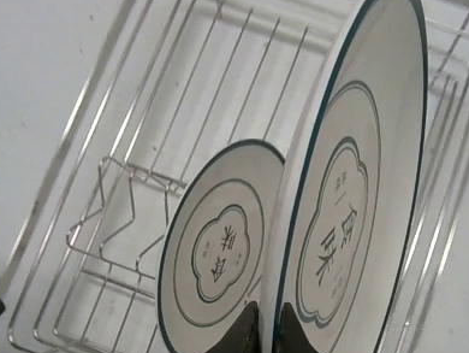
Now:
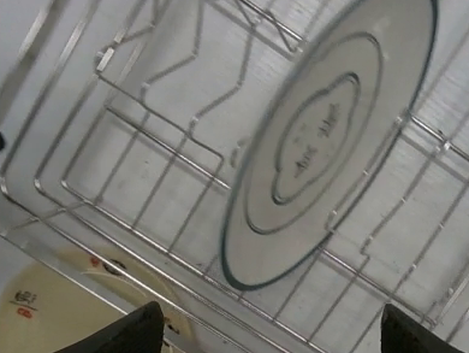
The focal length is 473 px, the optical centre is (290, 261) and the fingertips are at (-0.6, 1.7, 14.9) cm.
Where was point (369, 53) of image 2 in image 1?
[241, 189]
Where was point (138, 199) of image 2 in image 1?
[113, 332]
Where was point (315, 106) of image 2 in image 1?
[211, 230]
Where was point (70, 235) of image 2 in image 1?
out of view
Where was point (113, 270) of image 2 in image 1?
out of view
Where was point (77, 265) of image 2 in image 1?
out of view
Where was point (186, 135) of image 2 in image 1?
[140, 274]
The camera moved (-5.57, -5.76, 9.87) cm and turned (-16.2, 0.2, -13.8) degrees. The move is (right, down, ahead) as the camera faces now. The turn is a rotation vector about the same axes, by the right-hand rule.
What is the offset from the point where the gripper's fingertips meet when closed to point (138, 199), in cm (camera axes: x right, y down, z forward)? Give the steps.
Same point in image 1: (113, 332)
Lens distortion: small
Without the rotation = (113, 332) rotated by (16.2, -0.2, 13.8) degrees = (114, 153)
Shift in y = 153 − 199 = -46 px
Pixels from centre = 153 − 261 = -108 px
Depth = (focal length × move down − pixels from centre × move ahead) / shift = (473 × (-5.76) − (-108) × 9.87) / (-46) = (-2724.48 − (-1065.96)) / (-46) = -1658.52 / (-46) = 36.1 cm
Right of the camera = (x − centre x) × depth / focal length = (138 − 290) × 36.1 / 473 = -11.6 cm
Down from the camera = (y − centre y) × depth / focal length = (199 − 261) × 36.1 / 473 = -4.7 cm
Offset = (right, down, depth) − fingertips = (-11.6, -4.7, 36.1) − (-0.6, 1.7, 14.9) = (-11.0, -6.4, 21.2) cm
Would closing now pinch that exact spot? no
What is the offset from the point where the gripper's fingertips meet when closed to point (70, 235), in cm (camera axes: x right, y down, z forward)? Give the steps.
Same point in image 1: out of view, so can't triangulate
Depth by eye ≈ 35.3 cm
Right of the camera ≈ -16.6 cm
Down from the camera ≈ -1.9 cm
Offset = (right, down, depth) − fingertips = (-16.6, -1.9, 35.3) − (-0.6, 1.7, 14.9) = (-16.0, -3.6, 20.4) cm
Would closing now pinch that exact spot? no
